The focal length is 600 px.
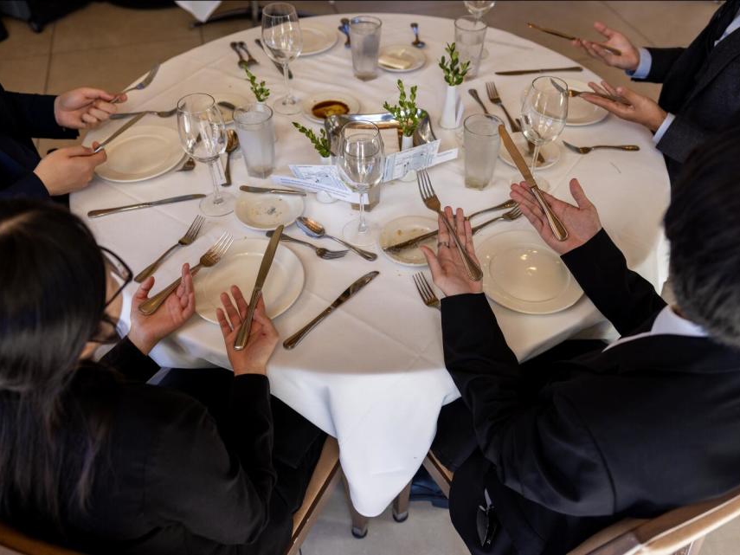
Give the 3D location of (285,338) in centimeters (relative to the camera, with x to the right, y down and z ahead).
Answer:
(-15, 11, 106)

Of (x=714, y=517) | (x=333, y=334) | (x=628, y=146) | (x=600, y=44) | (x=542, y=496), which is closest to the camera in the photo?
(x=714, y=517)

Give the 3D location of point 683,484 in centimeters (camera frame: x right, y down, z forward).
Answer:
(40, 27, 76)

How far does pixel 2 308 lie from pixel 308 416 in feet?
1.91

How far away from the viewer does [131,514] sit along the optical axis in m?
0.81

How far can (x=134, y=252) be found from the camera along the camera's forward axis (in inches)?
47.3

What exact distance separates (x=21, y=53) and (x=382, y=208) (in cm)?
312

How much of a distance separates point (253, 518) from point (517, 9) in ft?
12.3

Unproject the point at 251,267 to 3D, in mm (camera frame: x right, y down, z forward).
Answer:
(-234, -19, 1183)

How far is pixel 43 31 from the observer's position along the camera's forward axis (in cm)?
360

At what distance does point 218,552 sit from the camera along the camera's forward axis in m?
1.00

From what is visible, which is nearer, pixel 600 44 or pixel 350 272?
pixel 350 272

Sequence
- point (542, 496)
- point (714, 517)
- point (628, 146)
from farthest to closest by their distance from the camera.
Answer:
point (628, 146) > point (542, 496) > point (714, 517)

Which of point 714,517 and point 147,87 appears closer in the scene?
point 714,517

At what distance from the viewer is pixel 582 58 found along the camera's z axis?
3.39 meters

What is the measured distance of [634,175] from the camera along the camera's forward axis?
4.47 feet

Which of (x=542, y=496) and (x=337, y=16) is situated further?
(x=337, y=16)

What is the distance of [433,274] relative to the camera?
1.07 meters

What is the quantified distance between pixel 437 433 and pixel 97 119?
1.13 m

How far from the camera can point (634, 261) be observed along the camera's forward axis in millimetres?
1186

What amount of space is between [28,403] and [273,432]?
0.52 m

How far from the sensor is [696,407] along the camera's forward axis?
75cm

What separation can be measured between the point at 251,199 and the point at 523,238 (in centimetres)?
59
